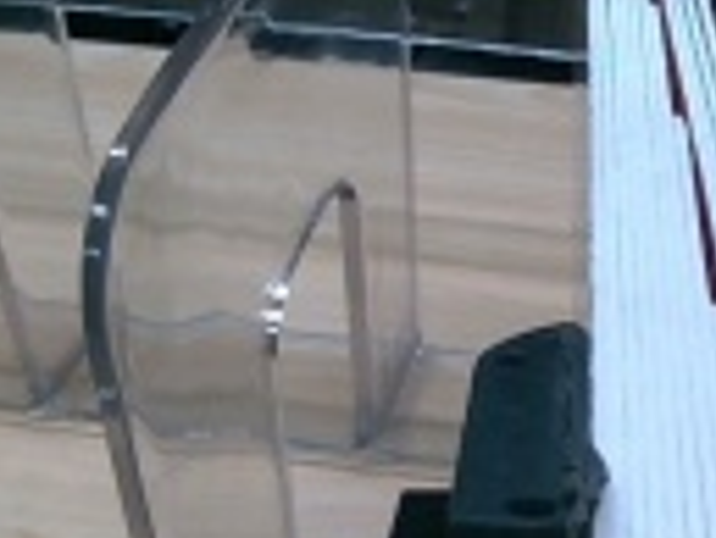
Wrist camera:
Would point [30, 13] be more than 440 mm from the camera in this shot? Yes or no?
No.
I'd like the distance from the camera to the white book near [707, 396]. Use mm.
About 87 mm.
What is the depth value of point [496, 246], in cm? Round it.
About 35 cm.
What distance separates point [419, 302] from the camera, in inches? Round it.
About 13 in.
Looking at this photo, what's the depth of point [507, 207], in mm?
About 366 mm.
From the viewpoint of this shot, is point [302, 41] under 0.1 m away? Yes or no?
No.
